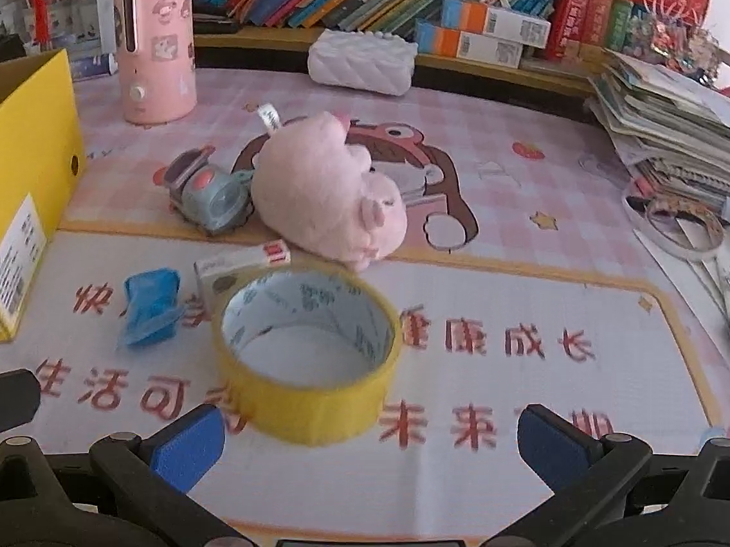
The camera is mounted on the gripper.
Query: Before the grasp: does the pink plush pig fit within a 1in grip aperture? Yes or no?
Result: no
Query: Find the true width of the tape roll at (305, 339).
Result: 3.4in
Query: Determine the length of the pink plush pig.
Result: 4.1in
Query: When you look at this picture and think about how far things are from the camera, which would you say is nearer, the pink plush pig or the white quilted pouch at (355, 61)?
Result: the pink plush pig
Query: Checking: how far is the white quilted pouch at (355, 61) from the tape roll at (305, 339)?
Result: 14.7in
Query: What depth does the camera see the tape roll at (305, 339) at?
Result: 10.5in
